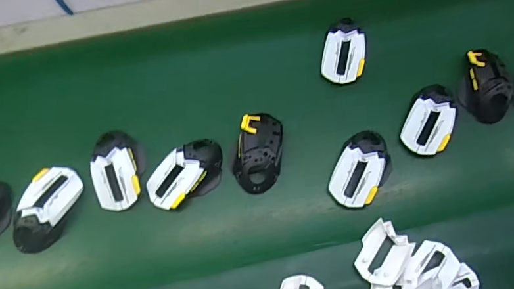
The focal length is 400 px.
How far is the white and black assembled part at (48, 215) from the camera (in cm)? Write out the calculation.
Edges: (66, 167), (24, 253)
Real size: about 13.3 cm
Apparent size = sqrt((66 - 24)^2 + (253 - 167)^2) = 96 px
Distance = focal length * real size / apparent size = 400 * 13.3 / 96 = 55.4 cm
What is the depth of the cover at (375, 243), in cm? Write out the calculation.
Edges: (405, 235), (369, 283)
Real size: about 8.1 cm
Apparent size = sqrt((405 - 369)^2 + (283 - 235)^2) = 60 px
Distance = focal length * real size / apparent size = 400 * 8.1 / 60 = 54.0 cm
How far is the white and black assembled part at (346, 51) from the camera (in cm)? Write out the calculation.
Edges: (349, 18), (340, 84)
Real size: about 10.6 cm
Apparent size = sqrt((349 - 340)^2 + (84 - 18)^2) = 67 px
Distance = focal length * real size / apparent size = 400 * 10.6 / 67 = 63.3 cm
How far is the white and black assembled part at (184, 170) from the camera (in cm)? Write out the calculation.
Edges: (149, 199), (218, 144)
Real size: about 12.7 cm
Apparent size = sqrt((218 - 149)^2 + (199 - 144)^2) = 88 px
Distance = focal length * real size / apparent size = 400 * 12.7 / 88 = 57.7 cm
